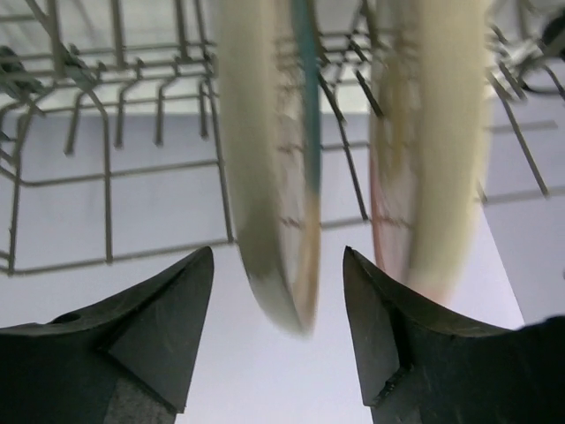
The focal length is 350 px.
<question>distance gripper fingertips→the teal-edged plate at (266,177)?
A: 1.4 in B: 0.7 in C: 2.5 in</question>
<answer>C</answer>
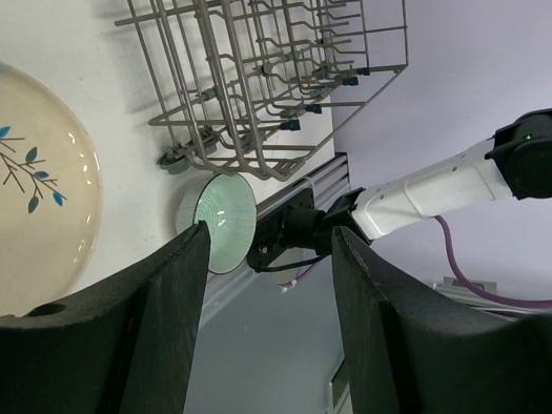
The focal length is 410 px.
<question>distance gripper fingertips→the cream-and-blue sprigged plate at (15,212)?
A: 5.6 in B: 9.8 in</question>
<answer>B</answer>
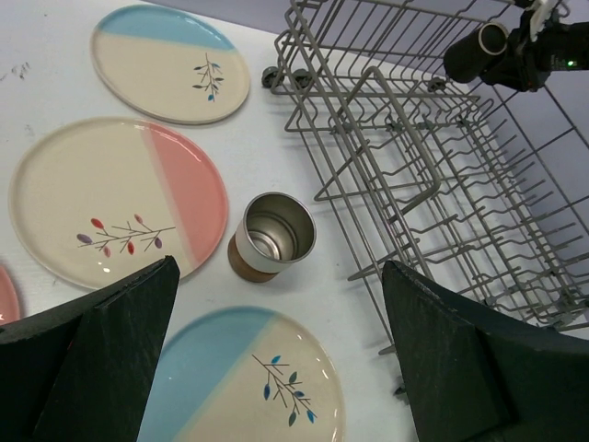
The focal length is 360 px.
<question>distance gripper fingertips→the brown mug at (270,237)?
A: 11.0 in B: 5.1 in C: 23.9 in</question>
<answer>A</answer>
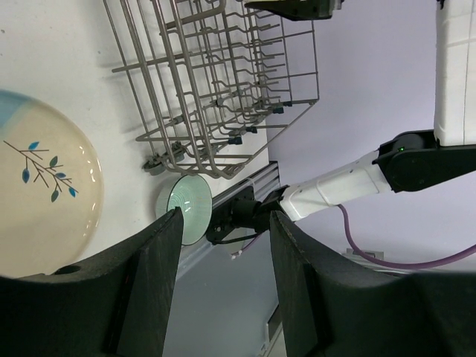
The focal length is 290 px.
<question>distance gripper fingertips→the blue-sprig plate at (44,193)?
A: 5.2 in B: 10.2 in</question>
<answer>B</answer>
